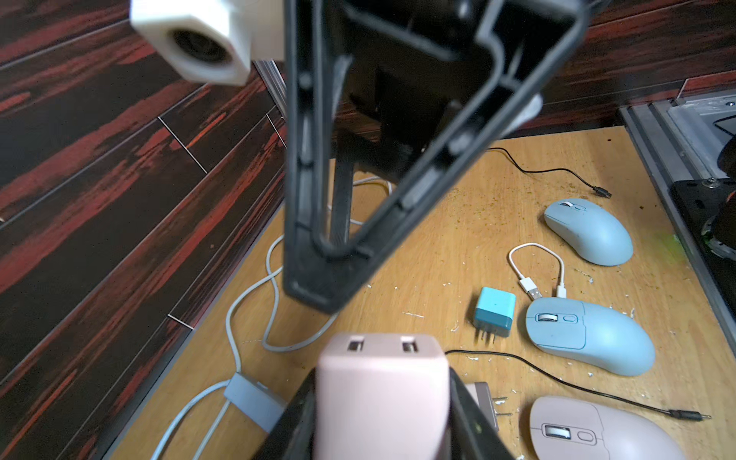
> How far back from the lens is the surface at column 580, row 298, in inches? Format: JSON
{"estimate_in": 12}
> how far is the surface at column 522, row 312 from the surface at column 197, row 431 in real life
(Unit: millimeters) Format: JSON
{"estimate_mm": 447}
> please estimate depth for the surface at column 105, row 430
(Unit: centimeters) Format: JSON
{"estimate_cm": 37}
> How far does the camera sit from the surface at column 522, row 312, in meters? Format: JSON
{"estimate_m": 0.32}
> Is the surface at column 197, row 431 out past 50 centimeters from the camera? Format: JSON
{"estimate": false}
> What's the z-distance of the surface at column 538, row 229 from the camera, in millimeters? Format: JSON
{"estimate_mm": 379}
